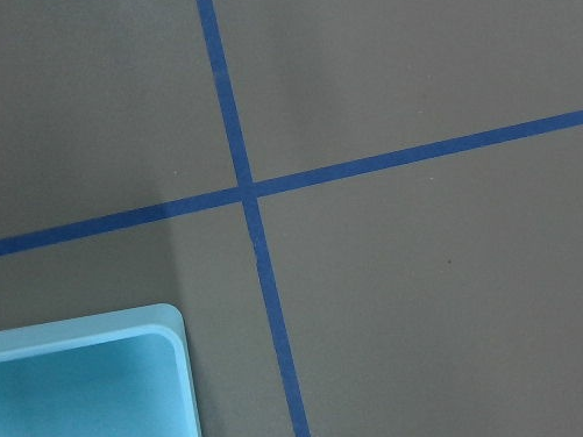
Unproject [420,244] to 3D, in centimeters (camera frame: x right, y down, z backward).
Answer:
(8.7, 1.8, -36.2)

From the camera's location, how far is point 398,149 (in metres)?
0.356

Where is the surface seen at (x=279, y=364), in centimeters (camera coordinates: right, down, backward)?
(-0.8, 9.6, -35.4)

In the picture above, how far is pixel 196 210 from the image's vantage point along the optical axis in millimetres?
341

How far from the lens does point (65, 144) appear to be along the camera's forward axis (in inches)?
12.97

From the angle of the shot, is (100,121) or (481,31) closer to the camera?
(100,121)

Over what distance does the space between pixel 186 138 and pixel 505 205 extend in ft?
0.722

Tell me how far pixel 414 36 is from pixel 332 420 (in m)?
0.262

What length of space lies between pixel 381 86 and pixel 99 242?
8.11 inches

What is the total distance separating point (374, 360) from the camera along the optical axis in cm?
36.3

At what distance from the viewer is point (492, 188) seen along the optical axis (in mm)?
366

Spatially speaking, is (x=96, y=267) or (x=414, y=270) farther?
(x=414, y=270)

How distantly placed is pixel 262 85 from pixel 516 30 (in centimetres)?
18.0

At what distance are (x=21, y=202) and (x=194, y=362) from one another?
14.5 cm

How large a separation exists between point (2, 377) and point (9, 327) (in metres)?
0.030

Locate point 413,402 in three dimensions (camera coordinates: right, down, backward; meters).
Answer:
(0.083, 0.126, -0.368)

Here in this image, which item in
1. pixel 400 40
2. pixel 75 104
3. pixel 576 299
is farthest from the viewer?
pixel 576 299

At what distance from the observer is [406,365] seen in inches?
14.40

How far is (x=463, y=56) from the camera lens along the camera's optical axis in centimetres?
35.9

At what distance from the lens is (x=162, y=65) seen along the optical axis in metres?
0.334

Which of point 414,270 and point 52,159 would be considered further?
point 414,270

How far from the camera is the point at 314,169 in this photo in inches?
13.77

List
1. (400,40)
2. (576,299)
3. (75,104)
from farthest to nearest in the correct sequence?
1. (576,299)
2. (400,40)
3. (75,104)
